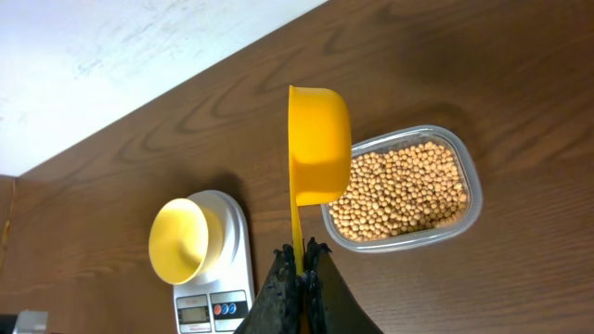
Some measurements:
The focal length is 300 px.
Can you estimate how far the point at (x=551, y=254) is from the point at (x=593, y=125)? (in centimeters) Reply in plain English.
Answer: Going straight from the point at (x=593, y=125) to the point at (x=551, y=254) covers 13.9 centimeters.
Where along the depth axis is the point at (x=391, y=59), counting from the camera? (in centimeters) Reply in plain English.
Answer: The point at (x=391, y=59) is at a depth of 42.6 centimeters.
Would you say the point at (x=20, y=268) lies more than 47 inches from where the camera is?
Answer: nope
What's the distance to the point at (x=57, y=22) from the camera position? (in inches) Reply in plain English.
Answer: The point at (x=57, y=22) is at a depth of 18.1 inches.
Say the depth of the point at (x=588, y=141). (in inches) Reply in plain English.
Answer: The distance from the camera to the point at (x=588, y=141) is 12.0 inches.
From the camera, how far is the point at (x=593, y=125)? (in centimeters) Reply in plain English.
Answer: In this image, the depth of the point at (x=593, y=125) is roughly 30.6 centimeters.
